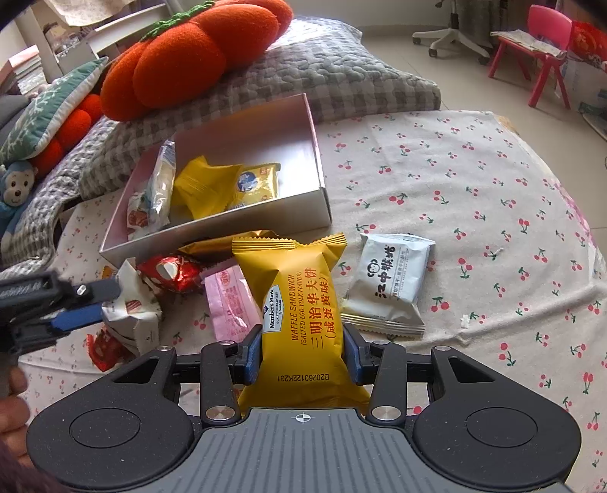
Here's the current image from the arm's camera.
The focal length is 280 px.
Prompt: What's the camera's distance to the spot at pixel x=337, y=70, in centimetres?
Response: 32.0 centimetres

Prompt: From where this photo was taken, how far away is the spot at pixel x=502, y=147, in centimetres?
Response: 26.0 centimetres

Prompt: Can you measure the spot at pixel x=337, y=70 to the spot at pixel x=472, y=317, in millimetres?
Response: 342 millimetres

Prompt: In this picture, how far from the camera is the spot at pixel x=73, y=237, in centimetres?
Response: 36.7 centimetres

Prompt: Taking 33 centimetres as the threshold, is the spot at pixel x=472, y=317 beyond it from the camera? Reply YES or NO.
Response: NO

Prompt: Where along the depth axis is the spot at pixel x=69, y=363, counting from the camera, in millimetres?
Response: 240 millimetres

